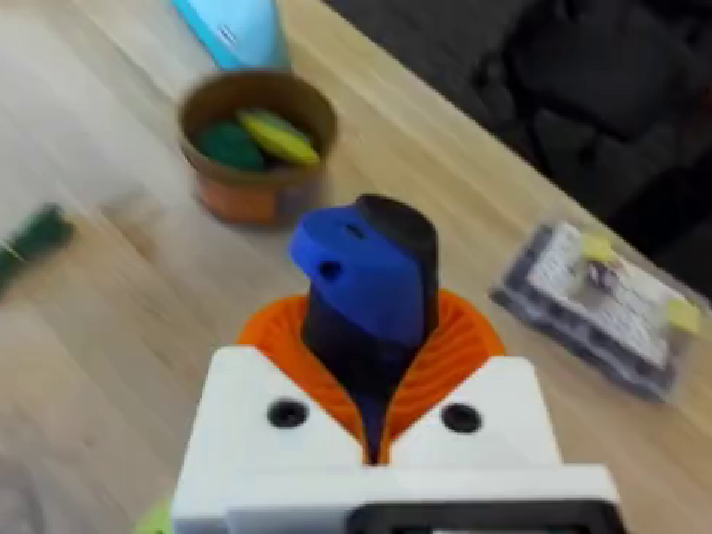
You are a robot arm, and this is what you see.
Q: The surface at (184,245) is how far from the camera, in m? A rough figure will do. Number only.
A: 0.50
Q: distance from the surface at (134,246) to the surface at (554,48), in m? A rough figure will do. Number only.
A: 1.22
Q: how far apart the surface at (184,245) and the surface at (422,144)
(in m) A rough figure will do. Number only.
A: 0.29
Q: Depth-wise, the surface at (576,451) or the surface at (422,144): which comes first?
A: surface at (576,451)
